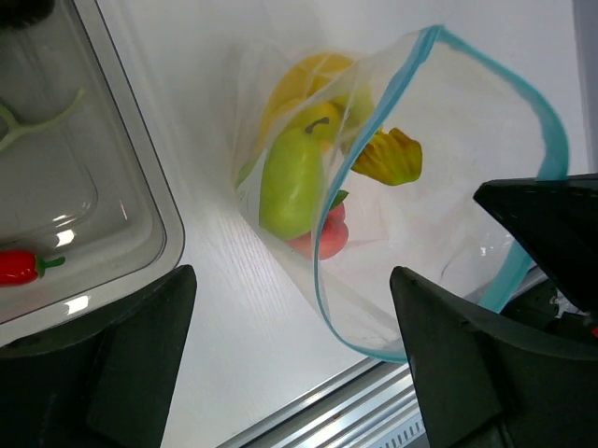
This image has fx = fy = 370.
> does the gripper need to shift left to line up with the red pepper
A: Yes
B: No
A
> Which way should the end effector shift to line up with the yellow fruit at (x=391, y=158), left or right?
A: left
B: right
B
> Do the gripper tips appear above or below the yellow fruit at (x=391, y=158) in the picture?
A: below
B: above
A
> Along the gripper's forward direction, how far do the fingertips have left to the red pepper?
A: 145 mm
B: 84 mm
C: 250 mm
B
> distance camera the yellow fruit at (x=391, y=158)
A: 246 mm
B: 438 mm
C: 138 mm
A
